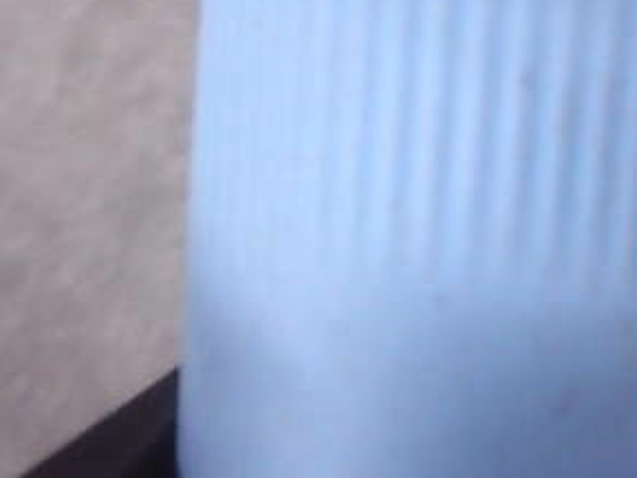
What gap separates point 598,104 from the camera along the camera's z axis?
0.229 ft

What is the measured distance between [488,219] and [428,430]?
16 mm

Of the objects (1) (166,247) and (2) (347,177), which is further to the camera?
(1) (166,247)

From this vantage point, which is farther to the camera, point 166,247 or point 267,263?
point 166,247

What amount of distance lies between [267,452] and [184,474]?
1.5 cm

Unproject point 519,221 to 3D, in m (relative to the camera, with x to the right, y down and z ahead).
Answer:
(0.014, -0.001, 0.071)

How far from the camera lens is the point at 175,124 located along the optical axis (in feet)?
1.12

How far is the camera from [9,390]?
13.97 inches

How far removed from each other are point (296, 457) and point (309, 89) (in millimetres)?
28

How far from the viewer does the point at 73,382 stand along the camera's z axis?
34.6 centimetres

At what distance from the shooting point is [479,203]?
0.07 meters

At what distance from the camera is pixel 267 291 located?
0.261 ft

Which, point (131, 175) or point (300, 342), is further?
point (131, 175)

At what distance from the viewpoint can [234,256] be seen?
8.3 cm

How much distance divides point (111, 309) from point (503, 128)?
28.5 centimetres

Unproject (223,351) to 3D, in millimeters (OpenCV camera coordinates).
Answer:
(-7, 9, 84)

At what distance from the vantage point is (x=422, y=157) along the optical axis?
7.2 cm

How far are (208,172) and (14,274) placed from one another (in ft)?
0.95

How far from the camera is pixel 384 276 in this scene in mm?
74

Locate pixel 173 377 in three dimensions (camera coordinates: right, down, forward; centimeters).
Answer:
(-1.4, 1.3, 10.2)
